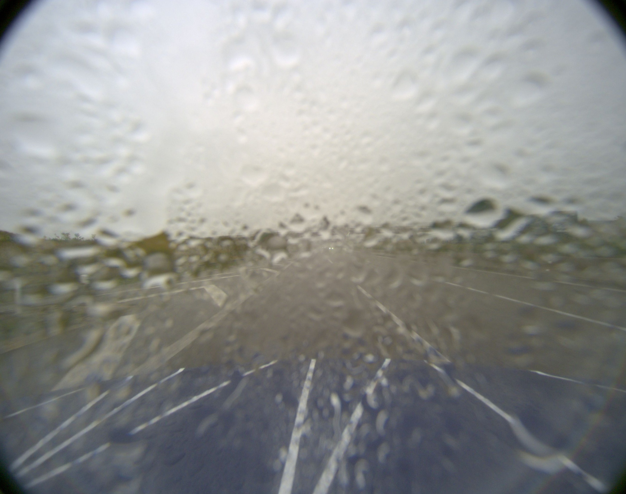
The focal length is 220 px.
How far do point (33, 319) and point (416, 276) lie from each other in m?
13.9

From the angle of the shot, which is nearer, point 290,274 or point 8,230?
point 290,274

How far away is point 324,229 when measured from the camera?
70515 millimetres

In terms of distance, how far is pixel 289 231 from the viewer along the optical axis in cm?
7070

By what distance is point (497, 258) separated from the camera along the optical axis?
1206cm

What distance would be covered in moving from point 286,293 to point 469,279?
7940 mm

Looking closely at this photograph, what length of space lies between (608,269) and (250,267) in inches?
859

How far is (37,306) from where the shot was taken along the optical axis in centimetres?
802

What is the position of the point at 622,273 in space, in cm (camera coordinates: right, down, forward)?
(1007, 77, 718)

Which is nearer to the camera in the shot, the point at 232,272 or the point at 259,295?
the point at 259,295

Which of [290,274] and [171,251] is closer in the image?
[290,274]

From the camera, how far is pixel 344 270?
1450cm

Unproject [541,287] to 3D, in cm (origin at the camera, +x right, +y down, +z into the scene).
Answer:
(784, 130, 758)

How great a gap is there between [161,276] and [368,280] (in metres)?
20.4

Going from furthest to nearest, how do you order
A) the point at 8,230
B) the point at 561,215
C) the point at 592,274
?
the point at 8,230 > the point at 561,215 > the point at 592,274

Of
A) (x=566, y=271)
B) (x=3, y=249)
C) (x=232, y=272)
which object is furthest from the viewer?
(x=3, y=249)

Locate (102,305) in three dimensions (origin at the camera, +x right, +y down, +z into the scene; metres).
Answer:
(-7.34, 1.94, 7.61)

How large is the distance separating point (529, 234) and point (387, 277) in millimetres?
21538

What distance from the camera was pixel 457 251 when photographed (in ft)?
51.2

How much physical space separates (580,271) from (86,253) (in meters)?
60.5

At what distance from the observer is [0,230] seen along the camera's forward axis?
164 feet

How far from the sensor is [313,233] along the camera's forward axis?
71.9 meters

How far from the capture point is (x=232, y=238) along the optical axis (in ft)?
223
